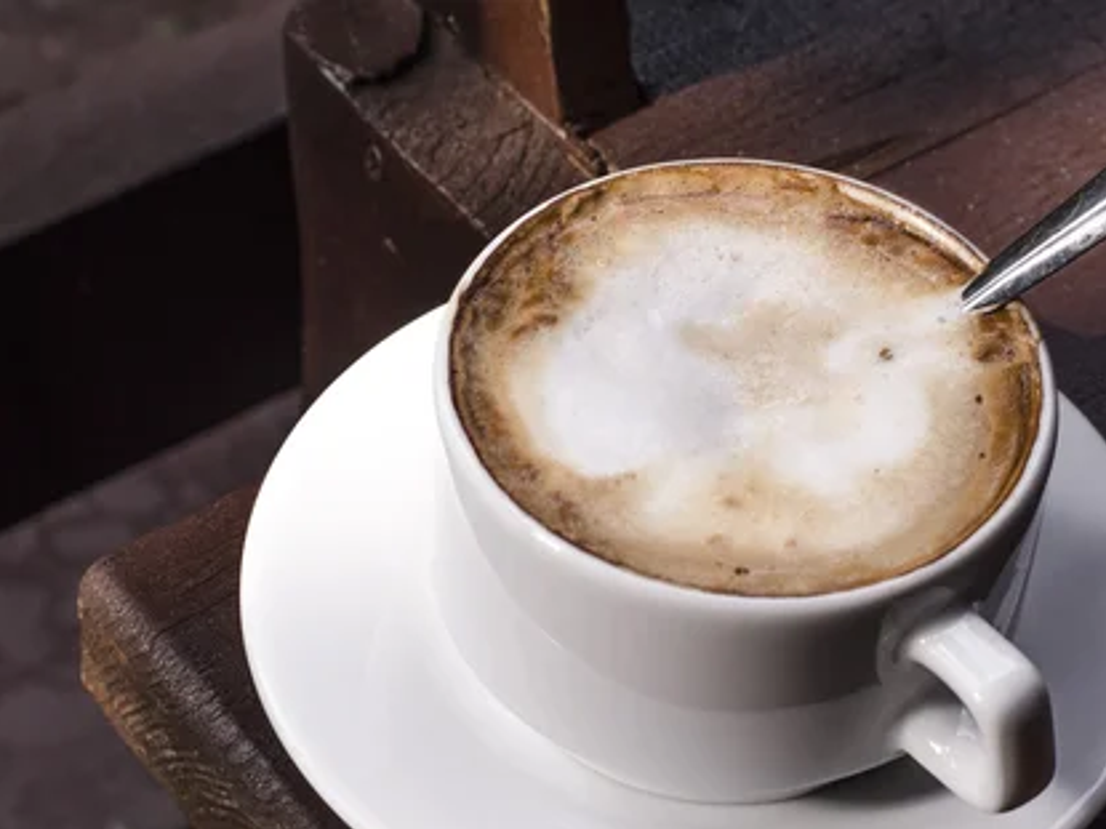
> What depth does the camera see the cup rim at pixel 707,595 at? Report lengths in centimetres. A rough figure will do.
50 cm.
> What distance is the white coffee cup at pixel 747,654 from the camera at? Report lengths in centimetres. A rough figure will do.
Roughly 51 cm.
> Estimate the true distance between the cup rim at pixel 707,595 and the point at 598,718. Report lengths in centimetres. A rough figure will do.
That's roughly 4 cm.
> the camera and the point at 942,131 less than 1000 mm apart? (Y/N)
Y
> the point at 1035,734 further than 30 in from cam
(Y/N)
N
